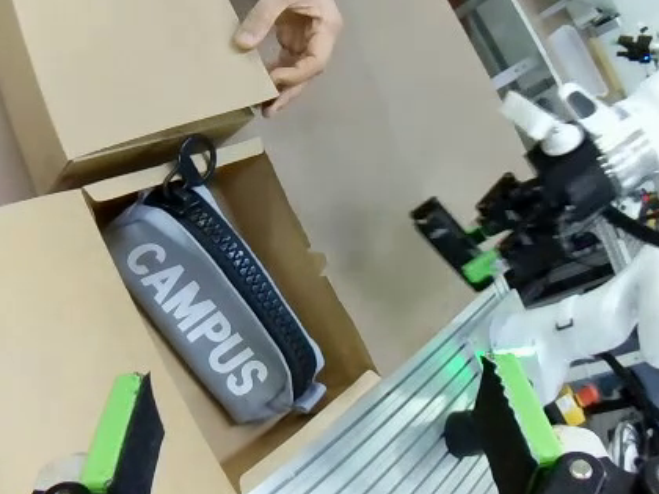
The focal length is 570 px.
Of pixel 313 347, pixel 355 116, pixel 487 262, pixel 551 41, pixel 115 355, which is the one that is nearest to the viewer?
pixel 115 355

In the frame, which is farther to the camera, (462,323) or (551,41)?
(551,41)

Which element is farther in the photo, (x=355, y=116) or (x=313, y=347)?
(x=355, y=116)

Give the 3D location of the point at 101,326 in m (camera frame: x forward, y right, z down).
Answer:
(0.336, -0.143, 0.051)

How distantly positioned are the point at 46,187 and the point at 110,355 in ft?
0.516

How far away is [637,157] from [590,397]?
0.721 metres

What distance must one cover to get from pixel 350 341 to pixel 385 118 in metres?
0.391

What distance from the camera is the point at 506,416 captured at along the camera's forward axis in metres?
0.119

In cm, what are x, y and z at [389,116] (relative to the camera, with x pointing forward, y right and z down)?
(80.0, 8.8, -18.6)

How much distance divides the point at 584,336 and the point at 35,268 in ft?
2.904

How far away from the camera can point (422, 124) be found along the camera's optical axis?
857 mm

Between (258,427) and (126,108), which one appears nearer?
(126,108)

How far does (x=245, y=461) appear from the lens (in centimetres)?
41.7

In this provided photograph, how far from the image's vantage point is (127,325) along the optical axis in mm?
353

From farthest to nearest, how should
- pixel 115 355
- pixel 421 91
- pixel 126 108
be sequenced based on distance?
1. pixel 421 91
2. pixel 126 108
3. pixel 115 355

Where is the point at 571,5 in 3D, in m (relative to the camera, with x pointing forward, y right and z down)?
(2.075, 1.022, -0.990)

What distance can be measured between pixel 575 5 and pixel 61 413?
2441mm

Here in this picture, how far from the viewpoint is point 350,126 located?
0.734 m

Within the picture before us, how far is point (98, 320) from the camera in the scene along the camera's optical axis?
1.101 feet

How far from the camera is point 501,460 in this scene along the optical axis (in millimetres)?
119

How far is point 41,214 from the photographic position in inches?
12.99

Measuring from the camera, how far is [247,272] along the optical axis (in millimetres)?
421

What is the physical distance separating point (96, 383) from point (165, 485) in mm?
77
